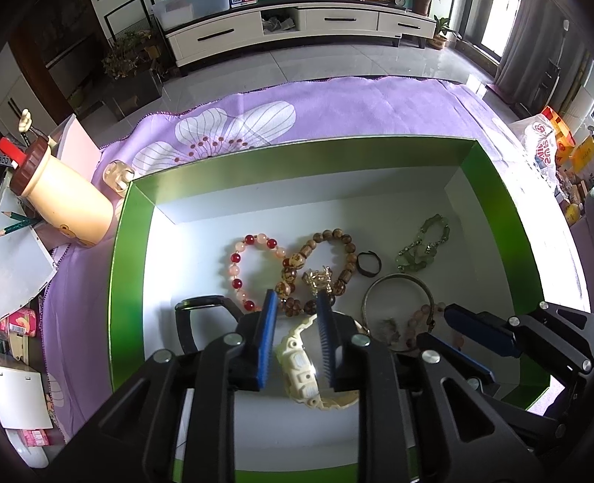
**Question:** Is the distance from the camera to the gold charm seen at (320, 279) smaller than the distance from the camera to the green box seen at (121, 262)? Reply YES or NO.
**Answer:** NO

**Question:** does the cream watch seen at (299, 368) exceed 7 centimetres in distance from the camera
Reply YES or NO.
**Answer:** YES

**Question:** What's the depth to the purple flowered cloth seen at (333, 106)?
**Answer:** 25.9 centimetres

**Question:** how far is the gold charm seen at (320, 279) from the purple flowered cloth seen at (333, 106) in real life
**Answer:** 22.0 centimetres

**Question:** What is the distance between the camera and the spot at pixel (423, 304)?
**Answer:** 16.0 centimetres

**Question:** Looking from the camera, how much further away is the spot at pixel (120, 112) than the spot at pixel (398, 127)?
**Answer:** 76.9 centimetres

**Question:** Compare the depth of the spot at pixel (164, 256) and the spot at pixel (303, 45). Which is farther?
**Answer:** The spot at pixel (303, 45)

